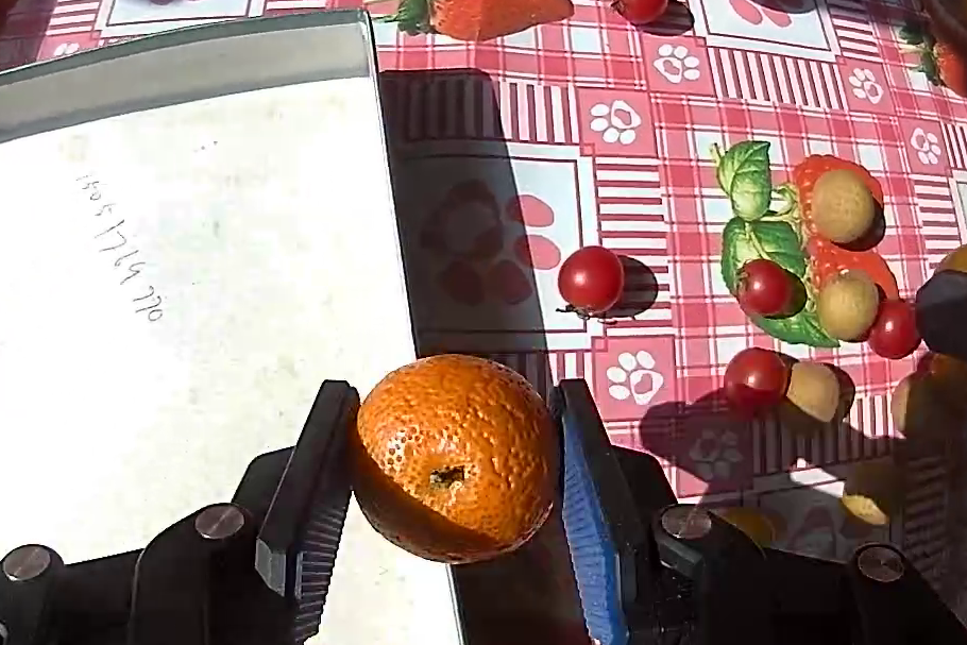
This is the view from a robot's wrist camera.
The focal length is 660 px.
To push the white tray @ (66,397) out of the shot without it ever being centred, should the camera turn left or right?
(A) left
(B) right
B
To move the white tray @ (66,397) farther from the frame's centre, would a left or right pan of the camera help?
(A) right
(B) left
A
